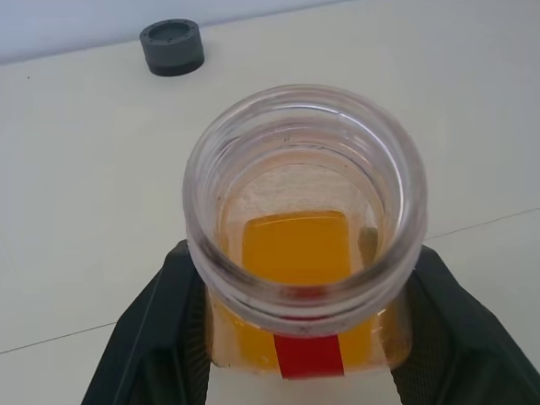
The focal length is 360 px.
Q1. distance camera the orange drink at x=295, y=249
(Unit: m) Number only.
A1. 0.082

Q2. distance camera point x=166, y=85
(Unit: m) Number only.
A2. 0.371

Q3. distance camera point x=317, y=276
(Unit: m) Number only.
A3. 0.077

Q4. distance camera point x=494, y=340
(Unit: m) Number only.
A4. 0.062

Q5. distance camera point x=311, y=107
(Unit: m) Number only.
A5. 0.078

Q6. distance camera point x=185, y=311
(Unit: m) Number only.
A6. 0.062

